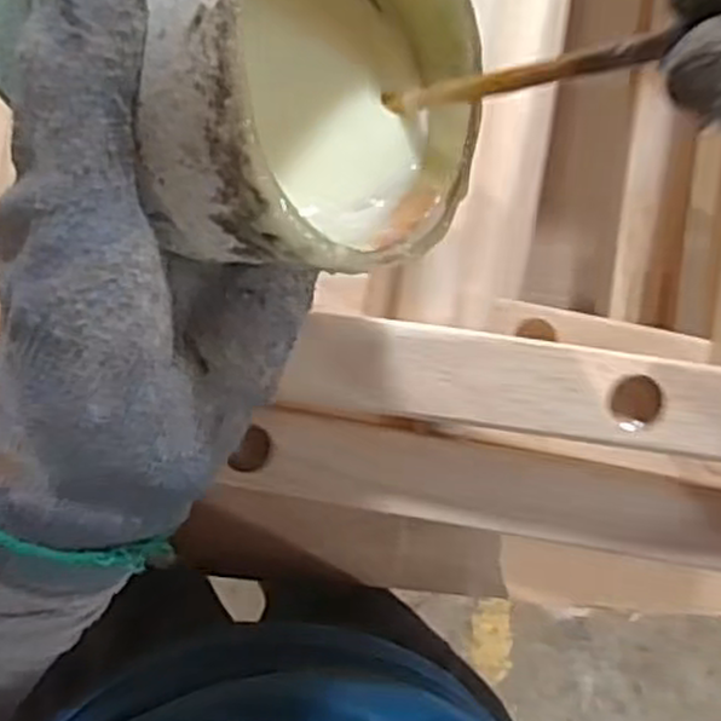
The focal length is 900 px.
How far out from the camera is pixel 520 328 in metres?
0.386

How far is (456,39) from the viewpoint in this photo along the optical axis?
22.0cm

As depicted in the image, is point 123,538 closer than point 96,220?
No

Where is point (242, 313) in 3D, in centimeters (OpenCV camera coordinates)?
(-3.1, -1.2, 22.9)

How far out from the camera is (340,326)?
294 millimetres

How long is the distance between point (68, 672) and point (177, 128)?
1.378 ft

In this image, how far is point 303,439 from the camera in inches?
12.55

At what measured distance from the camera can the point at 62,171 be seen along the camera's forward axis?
0.581 ft

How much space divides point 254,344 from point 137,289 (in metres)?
0.045

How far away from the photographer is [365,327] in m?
0.295

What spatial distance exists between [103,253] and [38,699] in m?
0.404

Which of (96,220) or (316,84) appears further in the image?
(316,84)

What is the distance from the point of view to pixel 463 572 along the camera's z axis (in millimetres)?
646

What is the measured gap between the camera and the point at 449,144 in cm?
22.5

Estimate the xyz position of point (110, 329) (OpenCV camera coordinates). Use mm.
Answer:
(-53, -6, 186)

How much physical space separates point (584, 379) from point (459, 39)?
12.4 centimetres

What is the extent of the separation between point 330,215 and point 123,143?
5.5 cm

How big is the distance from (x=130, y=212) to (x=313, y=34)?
0.071 meters

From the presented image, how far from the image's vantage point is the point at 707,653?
4.649 ft

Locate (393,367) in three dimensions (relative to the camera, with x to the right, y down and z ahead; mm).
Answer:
(10, 3, 295)
